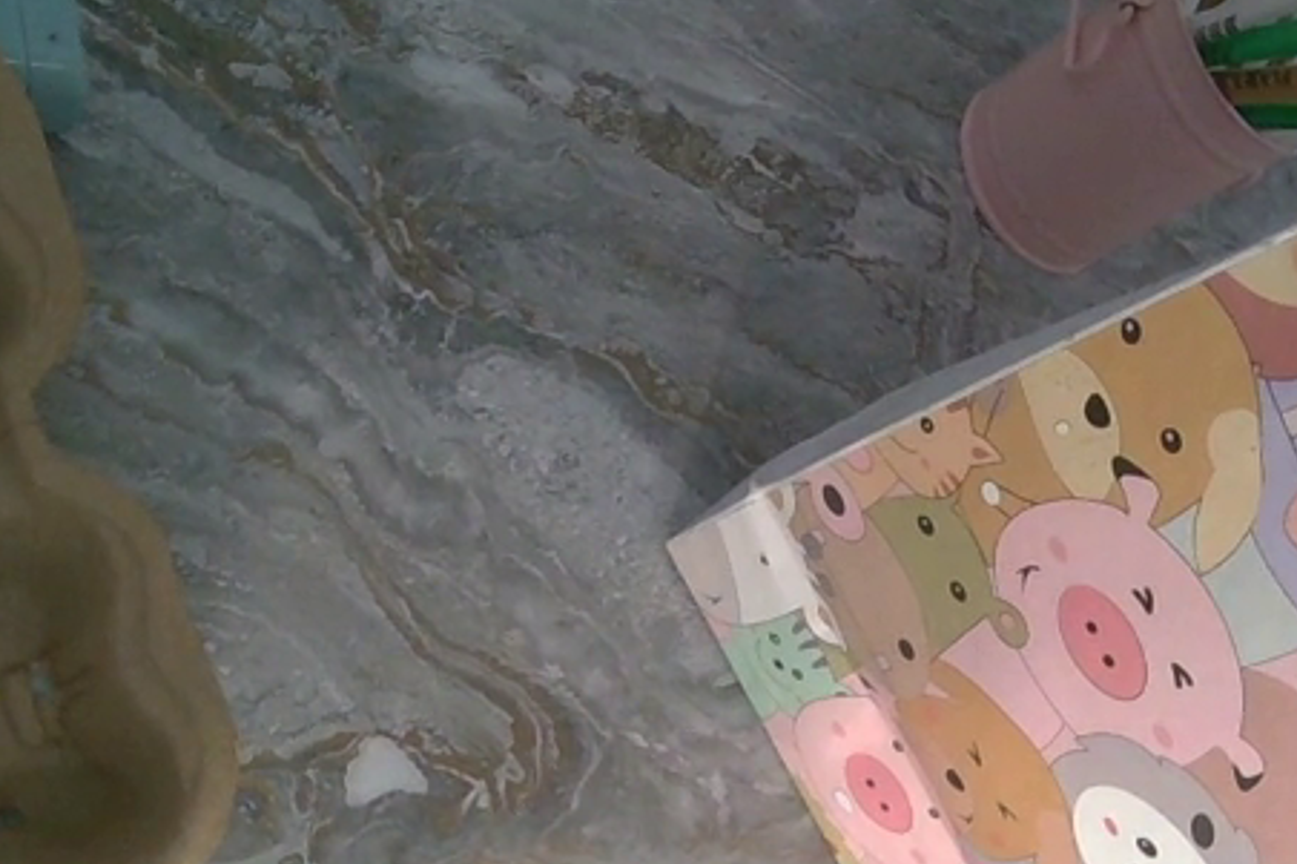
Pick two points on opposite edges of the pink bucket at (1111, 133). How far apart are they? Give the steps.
Actual size ≈ 8.5 cm
Edges: (1067, 32), (1167, 219)
Apparent size = √((1167 - 1067)² + (219 - 32)²) = 212 px
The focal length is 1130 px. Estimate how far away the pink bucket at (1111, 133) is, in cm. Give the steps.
Depth = focal length × actual size / apparent size = 1130 × 8.5 / 212 = 45.3 cm
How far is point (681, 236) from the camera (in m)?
0.397
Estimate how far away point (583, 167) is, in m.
0.380
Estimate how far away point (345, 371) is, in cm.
32.0
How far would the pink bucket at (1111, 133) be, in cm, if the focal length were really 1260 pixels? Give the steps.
Depth = focal length × actual size / apparent size = 1260 × 8.5 / 212 = 50.5 cm
